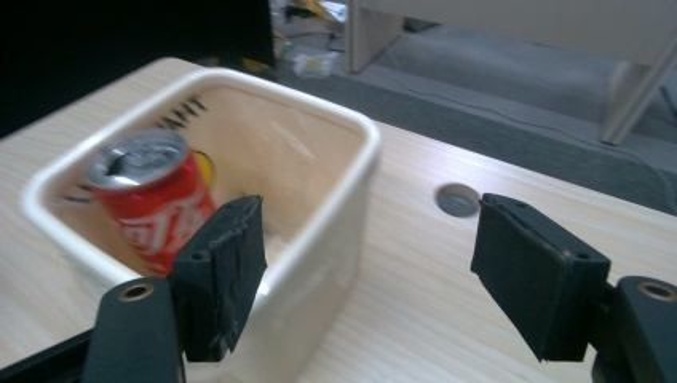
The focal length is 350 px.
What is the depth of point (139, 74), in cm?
56.2
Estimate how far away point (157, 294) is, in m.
0.06
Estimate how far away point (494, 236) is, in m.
0.09
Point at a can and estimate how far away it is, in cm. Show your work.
Location: (147, 184)
Edges: (118, 223), (197, 166)
Size in pixels = √((197 − 118)² + (223 − 166)²) = 97 px
Physical size ≈ 5.1 cm
Depth = focal length × physical size ÷ size in pixels = 350 × 5.1 ÷ 97 = 18.4 cm
